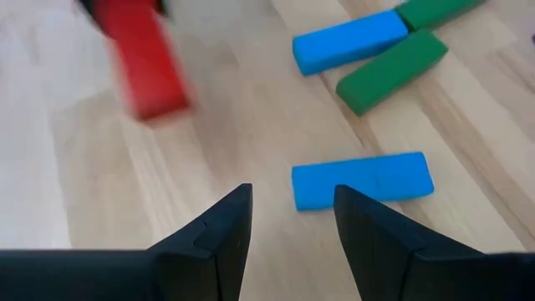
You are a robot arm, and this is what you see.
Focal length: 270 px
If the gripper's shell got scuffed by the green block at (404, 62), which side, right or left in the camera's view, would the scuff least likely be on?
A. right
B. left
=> B.
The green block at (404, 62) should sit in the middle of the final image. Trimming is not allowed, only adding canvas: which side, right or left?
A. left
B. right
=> B.
